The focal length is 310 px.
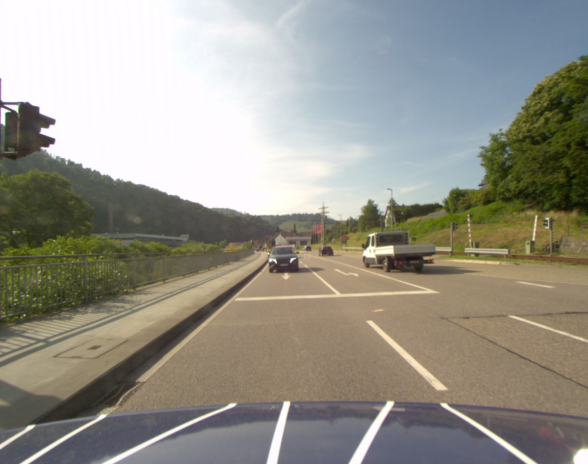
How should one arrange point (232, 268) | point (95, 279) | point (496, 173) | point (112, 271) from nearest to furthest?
point (95, 279), point (112, 271), point (232, 268), point (496, 173)

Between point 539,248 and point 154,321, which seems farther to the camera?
point 539,248

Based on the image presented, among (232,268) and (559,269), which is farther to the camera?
(232,268)

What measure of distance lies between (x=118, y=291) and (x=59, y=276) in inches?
87.1

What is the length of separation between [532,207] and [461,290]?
3861 cm

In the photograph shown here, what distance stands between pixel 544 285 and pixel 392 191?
3007 centimetres

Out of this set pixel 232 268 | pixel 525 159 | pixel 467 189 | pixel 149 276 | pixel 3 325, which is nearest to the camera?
pixel 3 325

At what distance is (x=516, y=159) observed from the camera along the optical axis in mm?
36119

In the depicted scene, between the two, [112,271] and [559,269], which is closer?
[112,271]

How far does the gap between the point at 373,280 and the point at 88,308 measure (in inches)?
421

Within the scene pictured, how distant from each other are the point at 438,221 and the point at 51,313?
61009 millimetres

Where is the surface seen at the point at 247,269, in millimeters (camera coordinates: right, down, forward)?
(-3283, 2646, 21218)

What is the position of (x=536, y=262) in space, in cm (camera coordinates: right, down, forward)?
(1475, 192, 1893)

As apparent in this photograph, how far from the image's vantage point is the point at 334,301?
29.5ft

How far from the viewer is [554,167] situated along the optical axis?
34.3 m

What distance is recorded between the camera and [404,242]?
1704 cm

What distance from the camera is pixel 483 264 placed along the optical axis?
61.5 feet

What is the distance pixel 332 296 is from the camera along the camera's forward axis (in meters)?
9.86

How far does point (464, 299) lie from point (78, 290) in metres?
10.1

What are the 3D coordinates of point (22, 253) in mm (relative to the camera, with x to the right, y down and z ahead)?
(-40665, 3340, 44717)

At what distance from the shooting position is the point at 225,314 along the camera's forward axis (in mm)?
7685

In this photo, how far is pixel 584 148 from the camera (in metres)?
29.5

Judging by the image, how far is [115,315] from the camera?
6.76 metres
